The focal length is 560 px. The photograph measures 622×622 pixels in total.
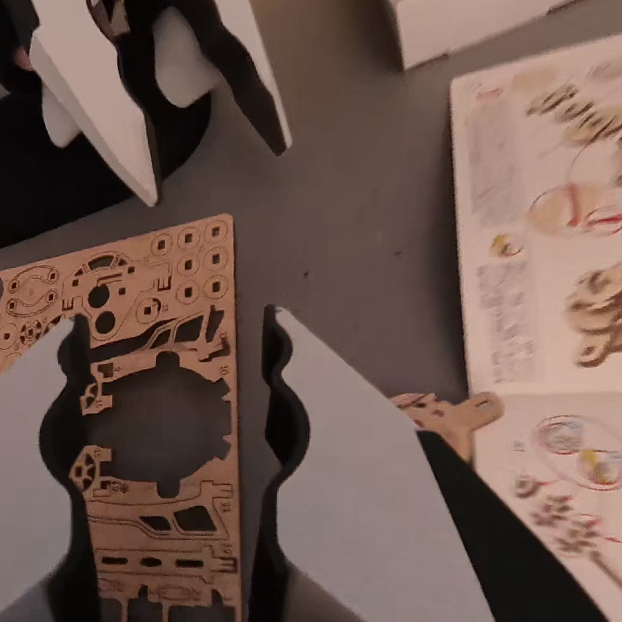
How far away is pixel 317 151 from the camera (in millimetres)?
275

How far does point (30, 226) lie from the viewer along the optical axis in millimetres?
299

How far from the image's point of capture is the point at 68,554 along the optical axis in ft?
0.21

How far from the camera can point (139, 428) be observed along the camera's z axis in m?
0.22

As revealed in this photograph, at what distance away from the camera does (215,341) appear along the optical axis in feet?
0.67

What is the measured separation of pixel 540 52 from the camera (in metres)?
0.27

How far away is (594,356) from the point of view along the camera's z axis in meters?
0.19

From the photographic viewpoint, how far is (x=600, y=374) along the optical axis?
0.617 ft

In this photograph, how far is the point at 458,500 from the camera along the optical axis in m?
0.09
